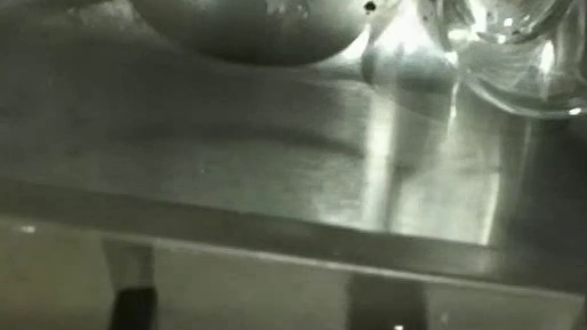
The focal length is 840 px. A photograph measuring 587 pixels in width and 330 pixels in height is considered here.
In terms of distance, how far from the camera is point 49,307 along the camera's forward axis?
0.550ft

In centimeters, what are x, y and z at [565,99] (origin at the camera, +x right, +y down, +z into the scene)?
(8.7, -2.0, 27.8)

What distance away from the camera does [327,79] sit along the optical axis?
326 mm

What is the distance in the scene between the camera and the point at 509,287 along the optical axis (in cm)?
17.0

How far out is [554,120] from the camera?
29.9cm

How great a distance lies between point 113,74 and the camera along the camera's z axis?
29.8cm

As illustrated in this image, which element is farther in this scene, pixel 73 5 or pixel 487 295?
pixel 73 5

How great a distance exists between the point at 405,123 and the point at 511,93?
0.119 feet

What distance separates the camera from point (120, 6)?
332 mm

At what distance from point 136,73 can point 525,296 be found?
0.591 feet

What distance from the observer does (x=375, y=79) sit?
33.0 cm

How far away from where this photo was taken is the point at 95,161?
0.222m

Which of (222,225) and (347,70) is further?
(347,70)

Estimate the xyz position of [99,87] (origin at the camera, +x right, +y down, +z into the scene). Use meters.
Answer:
(-0.065, -0.026, 0.282)

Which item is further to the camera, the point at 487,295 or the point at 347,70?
the point at 347,70

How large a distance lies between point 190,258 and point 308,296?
0.083 ft

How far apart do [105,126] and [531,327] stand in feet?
0.455

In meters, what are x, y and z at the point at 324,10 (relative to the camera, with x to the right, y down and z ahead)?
(0.012, -0.060, 0.335)

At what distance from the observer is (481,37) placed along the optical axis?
13.10 inches

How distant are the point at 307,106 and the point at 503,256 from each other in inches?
5.13
